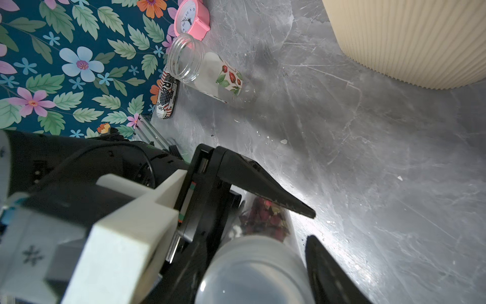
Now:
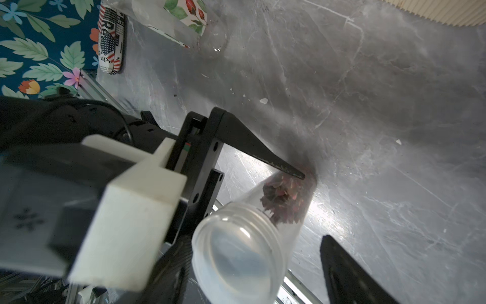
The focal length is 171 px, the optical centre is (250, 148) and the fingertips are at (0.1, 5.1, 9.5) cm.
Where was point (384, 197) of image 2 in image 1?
[393, 227]
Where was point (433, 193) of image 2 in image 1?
[437, 225]
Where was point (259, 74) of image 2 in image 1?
[280, 121]
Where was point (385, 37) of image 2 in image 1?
[379, 95]
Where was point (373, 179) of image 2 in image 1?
[381, 211]
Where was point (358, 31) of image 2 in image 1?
[357, 91]
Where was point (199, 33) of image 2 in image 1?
[236, 94]
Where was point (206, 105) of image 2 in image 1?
[237, 144]
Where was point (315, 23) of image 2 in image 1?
[323, 85]
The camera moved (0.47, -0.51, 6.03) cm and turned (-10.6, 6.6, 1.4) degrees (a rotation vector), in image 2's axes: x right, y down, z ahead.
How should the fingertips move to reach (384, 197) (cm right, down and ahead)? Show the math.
Same point in image 1: (393, 227)
Lens distortion: small
Corrected for the turn = (393, 227) rotated by (10.6, -6.6, -1.4) degrees = (357, 184)
Parallax in x = 357 - 384 = -27 px
Pixels from centre = 357 - 250 = 107 px
Depth = (focal length * move right - pixels from centre * move ahead) / parallax = (171 * 0.47 - 107 * 6.03) / (-27) = (80.37 - 645.21) / (-27) = -564.84 / (-27) = 20.9 cm
Right of the camera ~ 16.4 cm
Down from the camera ~ 5.6 cm
From the fingertips = (right, down, depth) - fingertips = (16.4, 5.6, 20.9) - (0.1, 5.1, 9.5) = (16.3, 0.5, 11.4) cm
Between the fingers? no
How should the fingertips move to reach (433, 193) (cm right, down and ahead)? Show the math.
Same point in image 1: (437, 225)
Lens distortion: small
Corrected for the turn = (437, 225) rotated by (10.6, -6.6, -1.4) degrees = (391, 180)
Parallax in x = 391 - 433 = -42 px
Pixels from centre = 391 - 250 = 141 px
Depth = (focal length * move right - pixels from centre * move ahead) / parallax = (171 * 0.47 - 141 * 6.03) / (-42) = (80.37 - 850.23) / (-42) = -769.86 / (-42) = 18.3 cm
Right of the camera ~ 19.6 cm
Down from the camera ~ 4.6 cm
From the fingertips = (right, down, depth) - fingertips = (19.6, 4.6, 18.3) - (0.1, 5.1, 9.5) = (19.5, -0.5, 8.8) cm
Between the fingers? no
